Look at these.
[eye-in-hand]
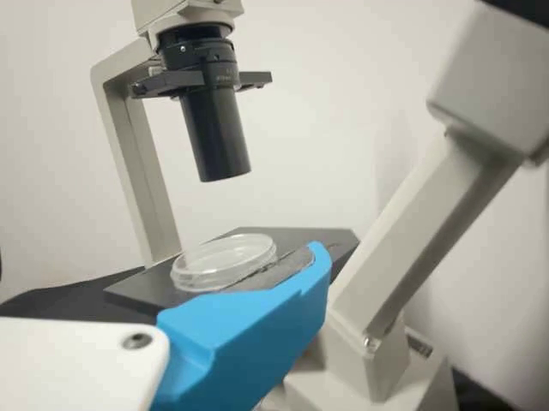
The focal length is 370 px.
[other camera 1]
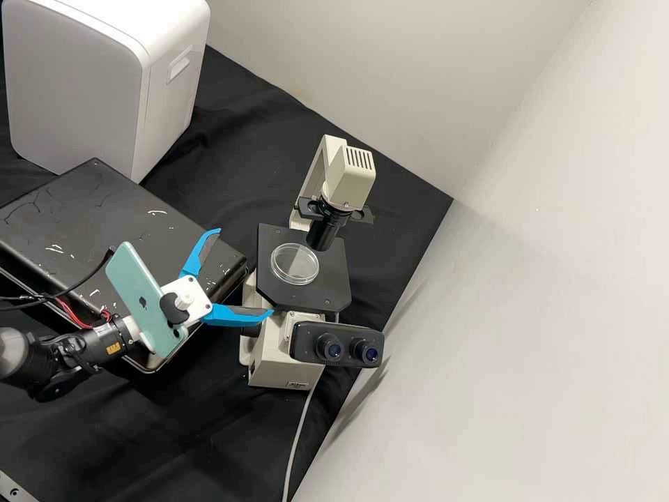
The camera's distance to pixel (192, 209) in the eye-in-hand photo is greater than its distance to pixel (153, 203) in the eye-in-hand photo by 0.32 meters.
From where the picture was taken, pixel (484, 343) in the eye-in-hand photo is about 0.43 meters away.
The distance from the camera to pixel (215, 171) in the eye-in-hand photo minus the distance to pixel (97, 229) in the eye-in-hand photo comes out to -0.77 meters.
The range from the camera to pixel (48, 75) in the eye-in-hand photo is 0.95 meters.
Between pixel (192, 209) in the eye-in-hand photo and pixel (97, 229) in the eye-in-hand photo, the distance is 0.49 meters.
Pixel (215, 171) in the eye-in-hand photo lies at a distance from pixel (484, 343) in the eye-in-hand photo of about 0.37 meters.
